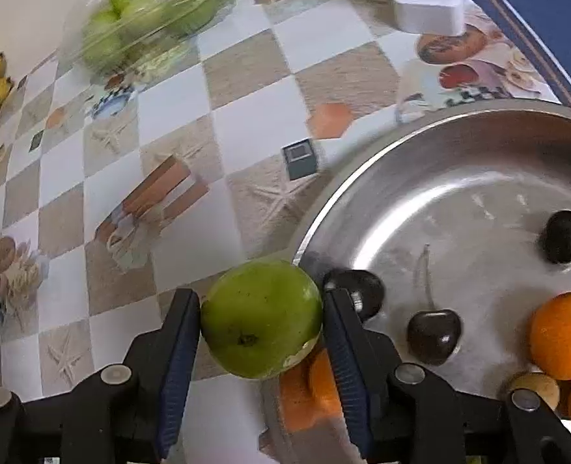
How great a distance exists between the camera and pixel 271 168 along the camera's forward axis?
25.1cm

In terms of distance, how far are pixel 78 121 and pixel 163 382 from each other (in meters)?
0.351

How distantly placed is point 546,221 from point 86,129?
0.374 m

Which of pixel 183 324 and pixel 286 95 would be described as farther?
pixel 286 95

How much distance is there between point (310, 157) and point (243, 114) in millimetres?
66

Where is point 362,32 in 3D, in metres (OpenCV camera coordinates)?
(0.059, -0.144, 0.263)

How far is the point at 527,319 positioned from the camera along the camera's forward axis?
0.563ft

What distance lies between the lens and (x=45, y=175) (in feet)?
1.123

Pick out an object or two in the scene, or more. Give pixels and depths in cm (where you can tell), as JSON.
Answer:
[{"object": "silver plate", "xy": [487, 167], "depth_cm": 19.5}, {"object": "small brown fruit", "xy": [534, 388]}, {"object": "green apple", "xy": [263, 317], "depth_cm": 11.1}]

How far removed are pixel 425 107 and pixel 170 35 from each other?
0.777ft

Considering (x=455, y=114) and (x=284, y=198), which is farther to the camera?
(x=284, y=198)

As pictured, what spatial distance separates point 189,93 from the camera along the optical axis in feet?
0.992

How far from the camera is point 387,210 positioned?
20.6 centimetres

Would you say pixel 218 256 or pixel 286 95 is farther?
pixel 286 95

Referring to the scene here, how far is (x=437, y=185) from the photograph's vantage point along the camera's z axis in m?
0.203

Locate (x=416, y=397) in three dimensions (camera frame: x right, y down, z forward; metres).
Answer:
(0.027, 0.034, 0.074)

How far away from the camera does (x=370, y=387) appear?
0.080 metres

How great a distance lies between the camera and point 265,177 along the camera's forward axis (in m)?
0.250
